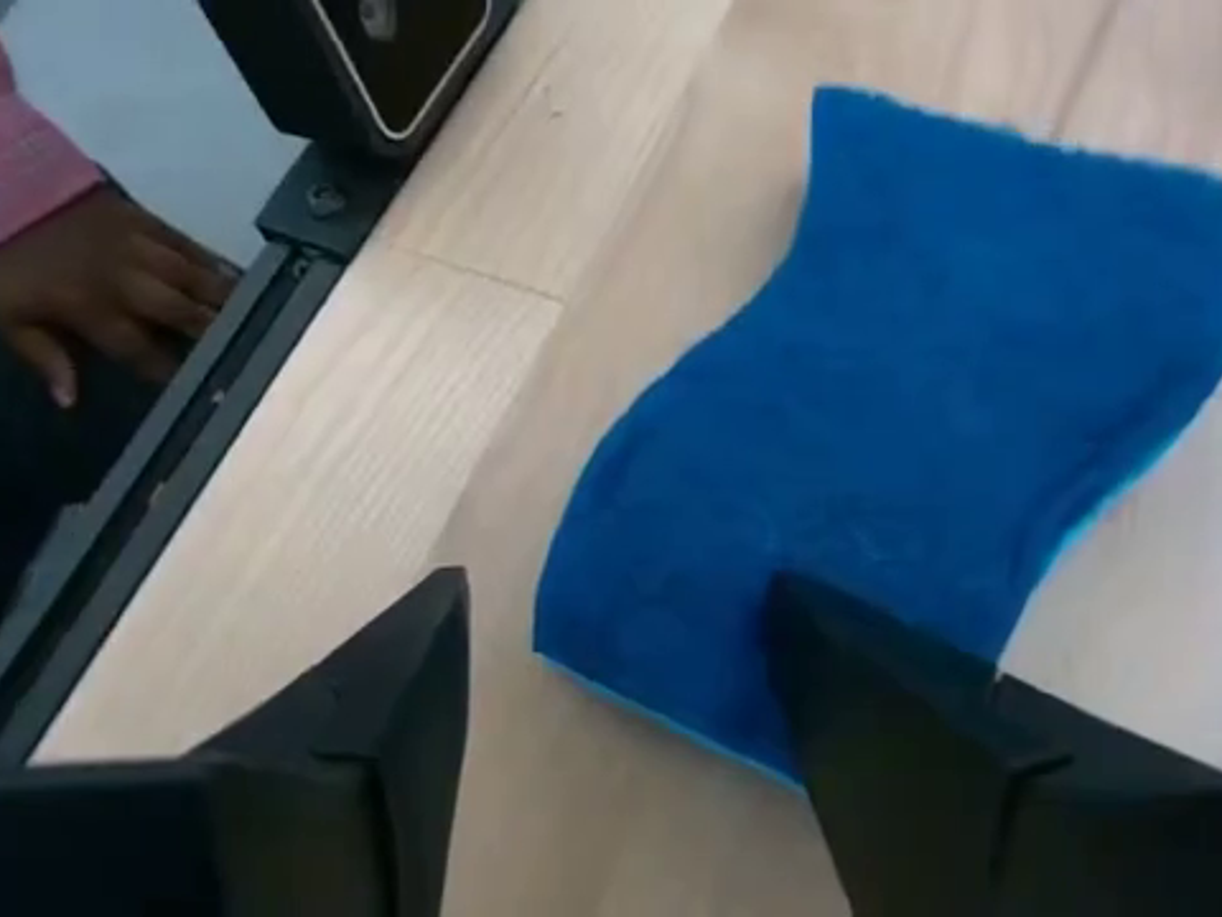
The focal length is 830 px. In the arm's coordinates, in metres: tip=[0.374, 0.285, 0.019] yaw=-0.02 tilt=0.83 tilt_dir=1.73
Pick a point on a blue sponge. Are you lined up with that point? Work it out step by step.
Blue sponge: at (968, 360)
Going straight down, the gripper lands at: (631, 604)
Offset right in the image ≈ 0.045 m
Offset up in the image ≈ 0.029 m
Image right, in the arm's axes = (cos(yaw), sin(yaw)) = (cos(-0.02), sin(-0.02)) = (1.000, -0.020)
Image up, in the arm's axes = (-sin(yaw), cos(yaw)) = (0.020, 1.000)
Move = offset right × image right + offset up × image up = 0.045 × (1.000, -0.020) + 0.029 × (0.020, 1.000) = (0.046, 0.028) m
Goal = tip + move = (0.374, 0.285) + (0.046, 0.028) = (0.420, 0.313) m
Distance to move = √(0.046² + 0.028²) = 0.054 m
Lined up (within 0.02 m)? 0.054 ≥ 0.02, so no
